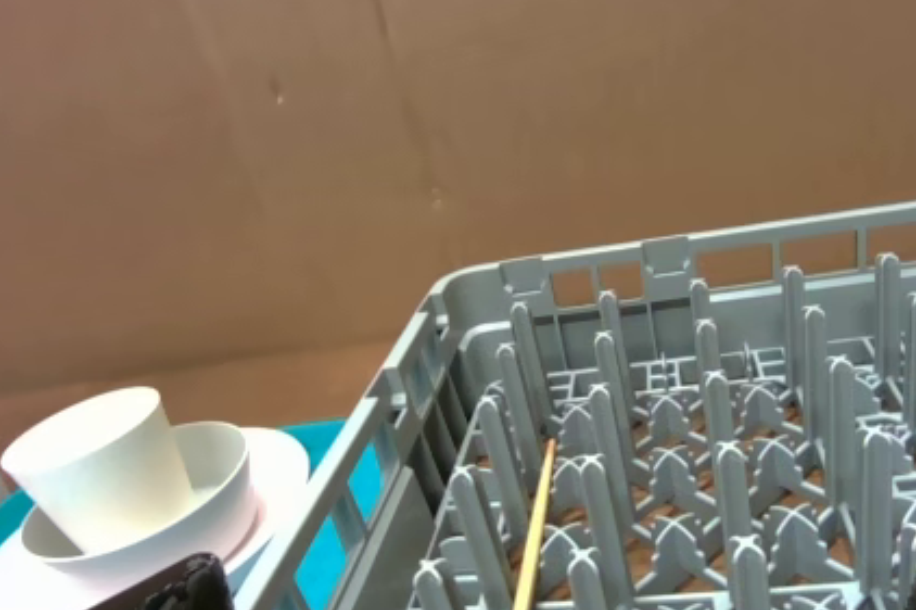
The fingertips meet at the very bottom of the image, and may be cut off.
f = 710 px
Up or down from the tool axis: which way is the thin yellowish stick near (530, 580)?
down
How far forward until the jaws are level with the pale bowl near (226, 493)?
23.8 centimeters
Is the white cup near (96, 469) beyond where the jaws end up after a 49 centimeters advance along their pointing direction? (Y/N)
N
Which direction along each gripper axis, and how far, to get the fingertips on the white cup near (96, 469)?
left by 24.0 centimeters, down by 13.9 centimeters and forward by 22.2 centimeters
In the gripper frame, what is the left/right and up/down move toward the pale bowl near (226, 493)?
left by 18.5 centimeters and down by 16.5 centimeters
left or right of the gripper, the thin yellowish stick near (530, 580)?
left
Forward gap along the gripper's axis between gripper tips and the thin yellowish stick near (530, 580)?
16.3 centimeters
